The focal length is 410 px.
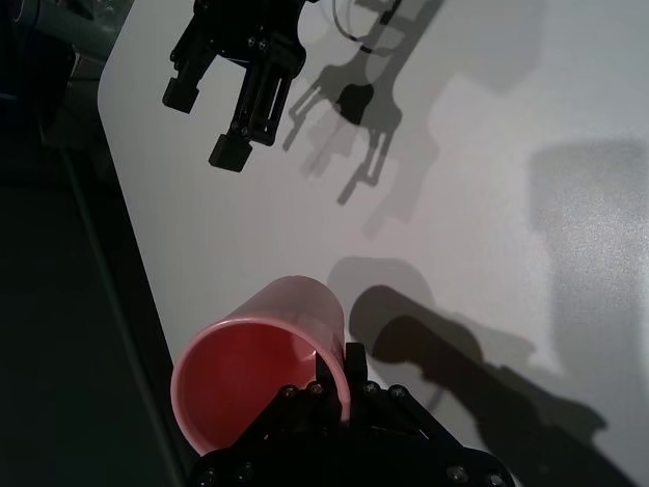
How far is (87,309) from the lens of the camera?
3.257 ft

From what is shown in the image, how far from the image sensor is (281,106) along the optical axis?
0.216 meters

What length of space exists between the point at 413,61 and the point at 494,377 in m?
0.212

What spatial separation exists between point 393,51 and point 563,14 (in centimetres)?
10.9

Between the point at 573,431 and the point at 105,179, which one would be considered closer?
the point at 573,431

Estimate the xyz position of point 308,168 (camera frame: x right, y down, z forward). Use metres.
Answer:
(-0.013, -0.063, 0.340)

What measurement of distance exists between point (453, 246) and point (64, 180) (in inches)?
54.68

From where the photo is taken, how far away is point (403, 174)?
0.925 ft

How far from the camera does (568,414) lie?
21.1 cm

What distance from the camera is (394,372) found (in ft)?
0.911

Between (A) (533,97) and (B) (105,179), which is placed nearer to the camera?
(A) (533,97)

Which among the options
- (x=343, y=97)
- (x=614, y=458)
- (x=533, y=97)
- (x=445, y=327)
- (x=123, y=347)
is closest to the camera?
(x=614, y=458)

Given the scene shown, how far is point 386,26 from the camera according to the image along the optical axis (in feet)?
0.978

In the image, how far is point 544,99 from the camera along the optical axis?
22.7 centimetres

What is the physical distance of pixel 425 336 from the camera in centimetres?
26.5

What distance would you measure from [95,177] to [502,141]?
1.202m

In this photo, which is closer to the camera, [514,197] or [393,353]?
[514,197]

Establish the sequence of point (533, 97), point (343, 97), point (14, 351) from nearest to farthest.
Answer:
point (533, 97) → point (343, 97) → point (14, 351)

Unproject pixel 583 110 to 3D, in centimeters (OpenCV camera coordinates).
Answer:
(13.7, -7.0, 21.4)

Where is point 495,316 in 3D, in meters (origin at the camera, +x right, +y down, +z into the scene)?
(0.100, 0.042, 0.237)

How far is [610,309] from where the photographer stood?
20.2cm

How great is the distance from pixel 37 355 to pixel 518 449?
95.0cm

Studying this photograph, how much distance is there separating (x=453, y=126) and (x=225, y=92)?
0.858 feet
